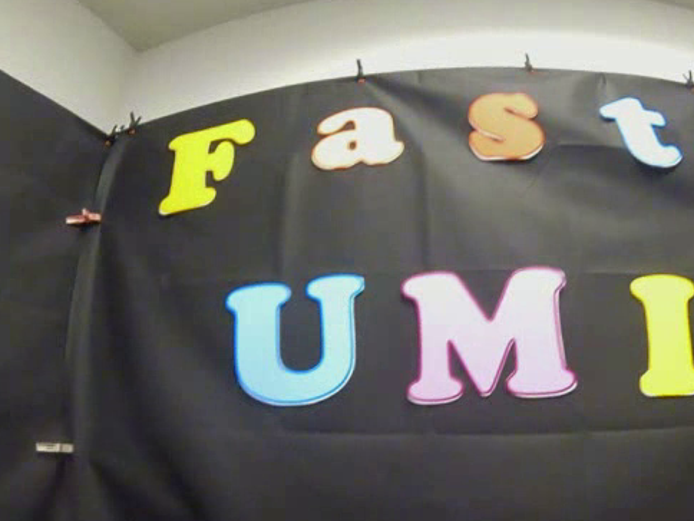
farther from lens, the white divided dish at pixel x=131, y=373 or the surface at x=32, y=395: can't see any white divided dish
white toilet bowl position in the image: no white toilet bowl in view
